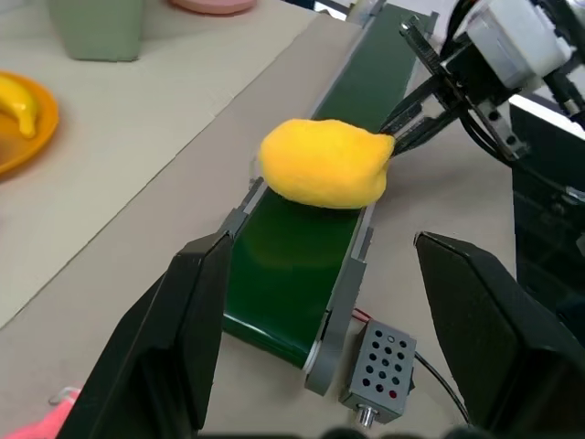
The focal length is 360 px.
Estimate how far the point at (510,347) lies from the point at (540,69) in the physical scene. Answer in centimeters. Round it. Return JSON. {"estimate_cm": 20}
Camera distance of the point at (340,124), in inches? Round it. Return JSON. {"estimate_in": 10}
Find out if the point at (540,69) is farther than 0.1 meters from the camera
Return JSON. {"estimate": true}
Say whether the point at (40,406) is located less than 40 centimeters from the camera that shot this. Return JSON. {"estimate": true}
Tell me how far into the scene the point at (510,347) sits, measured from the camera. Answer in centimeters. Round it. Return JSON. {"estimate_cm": 6}
